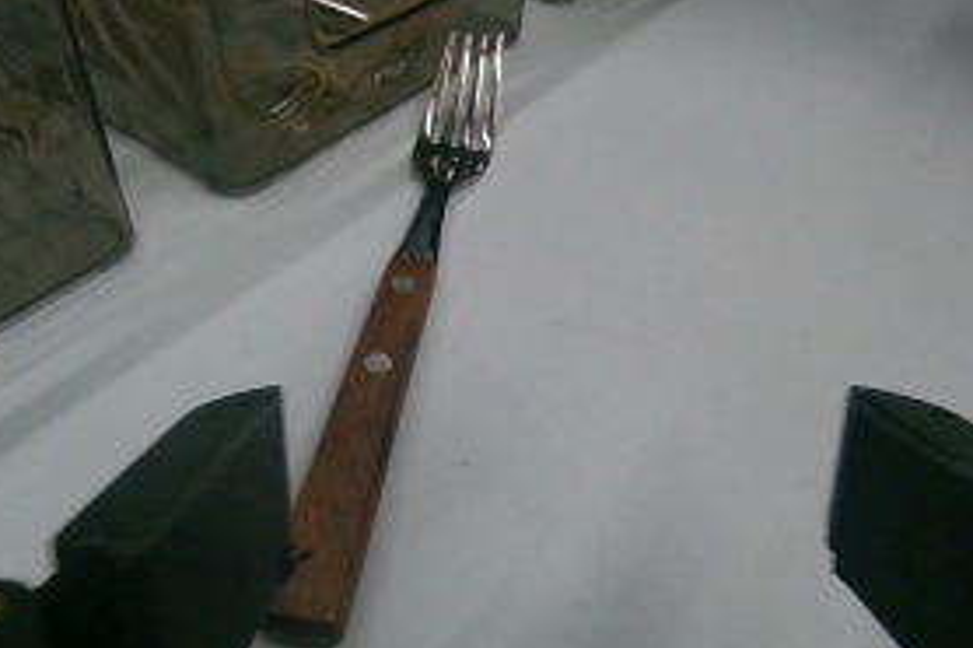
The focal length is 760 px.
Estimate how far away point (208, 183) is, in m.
0.218
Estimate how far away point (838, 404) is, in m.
0.194
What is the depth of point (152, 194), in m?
0.216
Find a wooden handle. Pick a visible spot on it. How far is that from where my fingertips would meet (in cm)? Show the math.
Where the fingertips would meet: pixel (558, 432), depth ≈ 11.4 cm
Wooden handle: pixel (337, 499), depth ≈ 15.0 cm
Ahead = object depth - fingertip depth = 15.0 - 11.4 = 3.6 cm
Right of the fingertips ≈ -4.0 cm
Down from the fingertips ≈ 1.6 cm
Distance = √(ahead² + right² + down²) = √(3.6² + (-4.0)² + 1.6²) = 5.6 cm
